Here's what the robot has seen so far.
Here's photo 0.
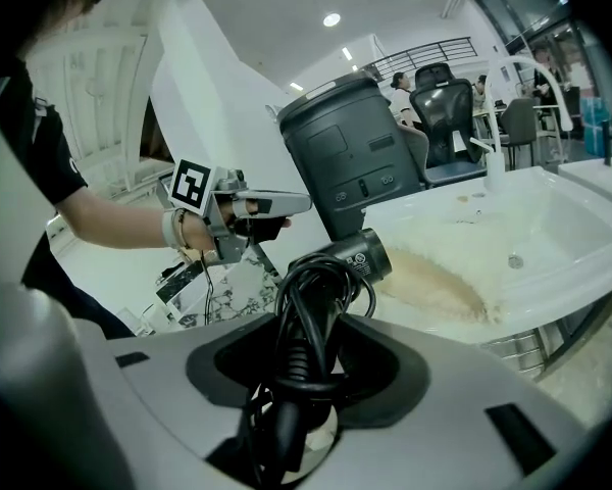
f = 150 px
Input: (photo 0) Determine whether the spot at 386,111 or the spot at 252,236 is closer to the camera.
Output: the spot at 252,236
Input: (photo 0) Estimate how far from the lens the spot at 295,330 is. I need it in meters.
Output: 0.103 metres
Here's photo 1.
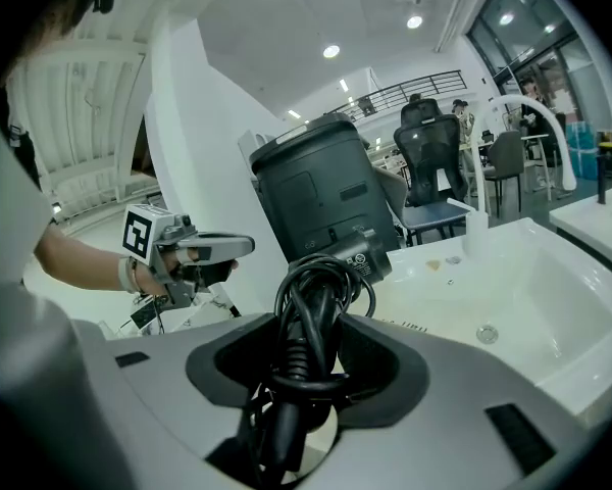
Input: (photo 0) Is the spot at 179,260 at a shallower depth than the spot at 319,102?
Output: nope
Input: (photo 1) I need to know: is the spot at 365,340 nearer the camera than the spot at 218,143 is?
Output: yep
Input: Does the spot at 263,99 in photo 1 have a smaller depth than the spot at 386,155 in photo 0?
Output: nope
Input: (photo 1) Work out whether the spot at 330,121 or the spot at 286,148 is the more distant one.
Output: the spot at 286,148
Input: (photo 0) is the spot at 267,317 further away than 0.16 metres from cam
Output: nope
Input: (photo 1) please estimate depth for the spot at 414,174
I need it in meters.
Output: 0.970 metres
